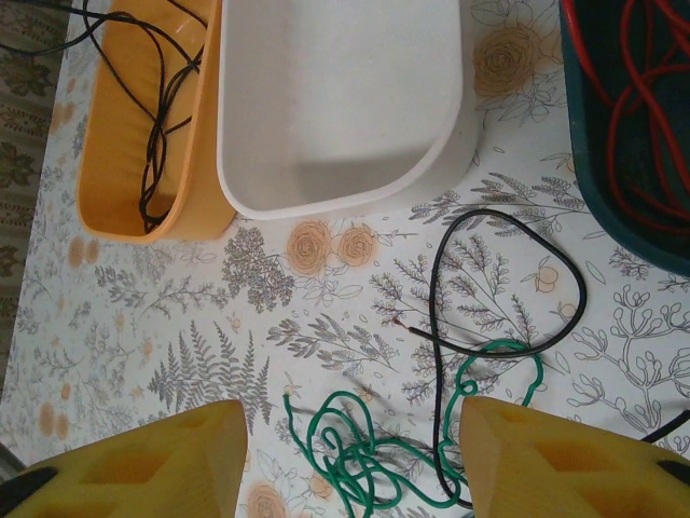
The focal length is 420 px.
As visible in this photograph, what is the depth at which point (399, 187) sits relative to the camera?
19.7 cm

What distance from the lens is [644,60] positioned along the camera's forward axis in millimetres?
200

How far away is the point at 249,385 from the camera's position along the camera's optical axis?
0.324 meters

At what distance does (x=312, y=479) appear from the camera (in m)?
0.283

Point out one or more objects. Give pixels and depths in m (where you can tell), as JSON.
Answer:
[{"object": "green cable", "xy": [356, 459]}, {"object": "white tray", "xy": [334, 97], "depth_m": 0.306}, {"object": "red cable", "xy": [615, 140]}, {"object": "teal tray", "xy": [599, 162], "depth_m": 0.162}]

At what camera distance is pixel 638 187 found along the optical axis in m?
0.194

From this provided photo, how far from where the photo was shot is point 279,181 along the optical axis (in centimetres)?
30.6

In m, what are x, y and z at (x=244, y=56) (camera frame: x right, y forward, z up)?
(-0.073, 0.292, 0.141)

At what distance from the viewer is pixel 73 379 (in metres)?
0.473

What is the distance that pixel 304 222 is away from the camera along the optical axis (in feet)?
1.024

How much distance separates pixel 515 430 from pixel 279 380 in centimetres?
25.5

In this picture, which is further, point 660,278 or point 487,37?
point 487,37

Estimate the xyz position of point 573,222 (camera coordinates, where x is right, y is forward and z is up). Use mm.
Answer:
(115, 214, 18)

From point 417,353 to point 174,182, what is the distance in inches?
11.29

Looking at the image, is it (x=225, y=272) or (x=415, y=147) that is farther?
(x=225, y=272)

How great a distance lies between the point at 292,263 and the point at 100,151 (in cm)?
22.5

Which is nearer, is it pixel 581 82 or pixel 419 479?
pixel 581 82

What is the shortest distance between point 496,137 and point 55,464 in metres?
0.241
